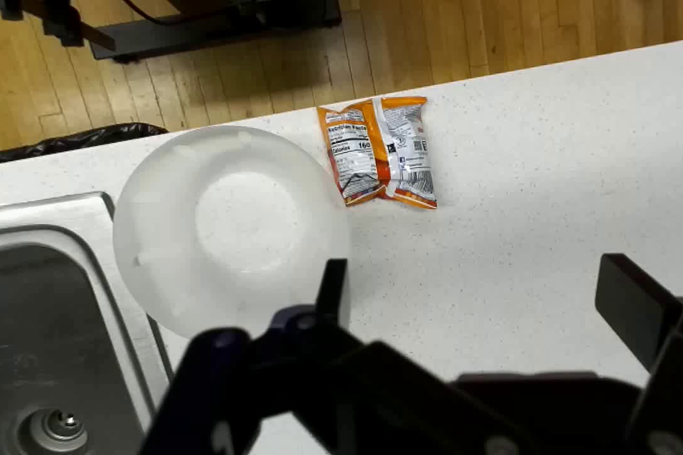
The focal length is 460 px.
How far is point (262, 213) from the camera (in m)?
0.485
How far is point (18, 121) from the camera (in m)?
1.169
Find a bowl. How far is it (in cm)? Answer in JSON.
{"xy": [162, 246], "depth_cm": 46.0}
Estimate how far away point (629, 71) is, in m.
0.525
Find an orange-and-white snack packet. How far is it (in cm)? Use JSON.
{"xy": [383, 151], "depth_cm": 45.5}
